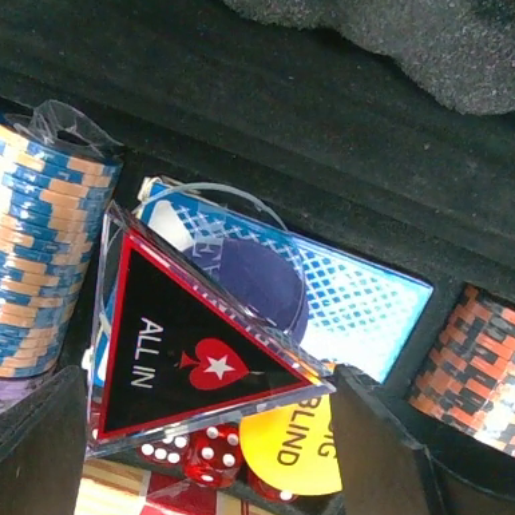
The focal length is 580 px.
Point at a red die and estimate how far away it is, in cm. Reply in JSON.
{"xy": [213, 462], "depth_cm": 19.5}
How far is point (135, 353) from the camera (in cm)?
14.6
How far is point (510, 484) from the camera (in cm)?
6.9
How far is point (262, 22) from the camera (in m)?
0.13
